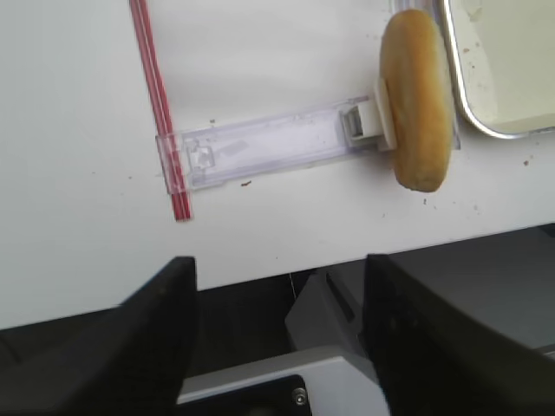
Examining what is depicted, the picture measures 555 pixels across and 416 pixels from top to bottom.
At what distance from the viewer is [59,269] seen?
280 mm

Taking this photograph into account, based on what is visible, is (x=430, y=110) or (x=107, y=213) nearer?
(x=430, y=110)

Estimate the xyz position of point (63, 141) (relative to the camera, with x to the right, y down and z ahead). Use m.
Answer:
(-0.139, -0.030, 0.276)

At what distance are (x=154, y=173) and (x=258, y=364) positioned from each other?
140mm

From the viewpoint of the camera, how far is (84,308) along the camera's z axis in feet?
0.925

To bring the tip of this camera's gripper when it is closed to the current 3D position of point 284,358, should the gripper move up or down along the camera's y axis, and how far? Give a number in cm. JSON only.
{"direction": "down", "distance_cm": 8.0}

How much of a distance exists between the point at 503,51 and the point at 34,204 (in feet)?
1.048

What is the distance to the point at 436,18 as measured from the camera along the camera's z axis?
0.274m

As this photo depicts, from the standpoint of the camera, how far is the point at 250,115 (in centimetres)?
27.7

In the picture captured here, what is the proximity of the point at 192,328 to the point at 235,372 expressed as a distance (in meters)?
0.175

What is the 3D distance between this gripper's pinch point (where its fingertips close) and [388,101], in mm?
144

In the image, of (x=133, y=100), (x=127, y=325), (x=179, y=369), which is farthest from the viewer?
(x=133, y=100)

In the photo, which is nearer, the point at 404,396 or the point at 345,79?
the point at 404,396

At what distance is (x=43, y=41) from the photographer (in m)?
0.273

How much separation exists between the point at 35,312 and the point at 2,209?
0.071 m

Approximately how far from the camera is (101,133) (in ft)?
0.906

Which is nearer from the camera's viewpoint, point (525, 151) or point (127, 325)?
point (127, 325)

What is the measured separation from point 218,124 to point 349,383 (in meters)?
0.183

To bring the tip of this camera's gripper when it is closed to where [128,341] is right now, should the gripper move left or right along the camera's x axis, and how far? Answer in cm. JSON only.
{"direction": "left", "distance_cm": 2.7}

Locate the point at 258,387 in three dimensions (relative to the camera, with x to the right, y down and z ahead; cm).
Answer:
(-1.2, 12.0, 25.6)

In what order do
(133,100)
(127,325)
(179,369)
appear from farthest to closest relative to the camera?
(133,100) → (179,369) → (127,325)

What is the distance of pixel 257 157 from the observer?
0.914 feet

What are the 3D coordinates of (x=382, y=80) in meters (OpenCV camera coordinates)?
(0.057, -0.059, 0.232)

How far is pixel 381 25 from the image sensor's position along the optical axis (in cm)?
27.6

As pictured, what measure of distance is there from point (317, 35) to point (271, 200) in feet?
0.365

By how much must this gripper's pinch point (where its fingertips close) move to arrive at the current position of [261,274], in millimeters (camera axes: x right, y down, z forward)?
(-12, 30, 162)

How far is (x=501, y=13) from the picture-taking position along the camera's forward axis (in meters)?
0.276
